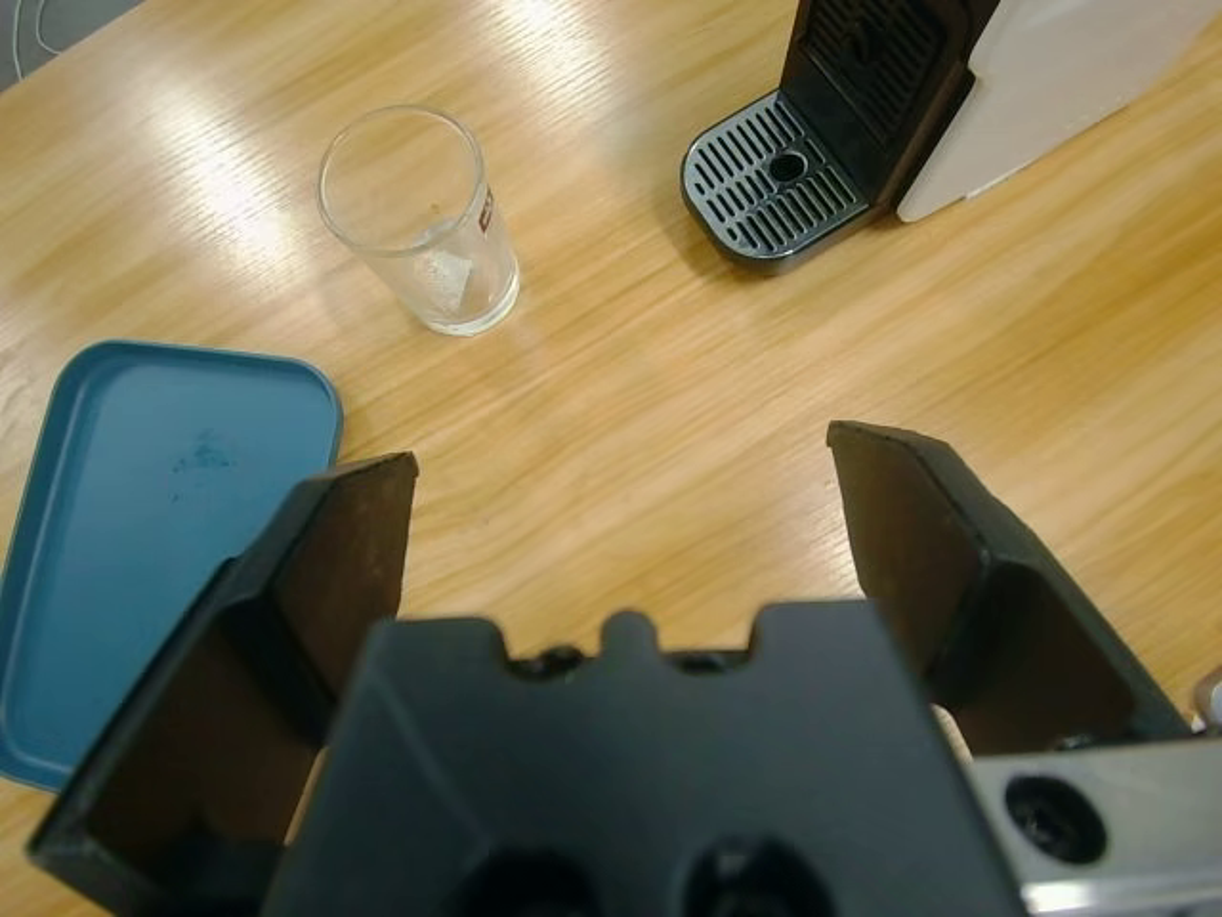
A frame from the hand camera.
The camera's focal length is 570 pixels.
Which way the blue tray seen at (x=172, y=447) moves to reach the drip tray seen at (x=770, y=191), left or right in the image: right.
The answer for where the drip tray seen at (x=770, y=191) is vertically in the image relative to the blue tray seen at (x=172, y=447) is up.
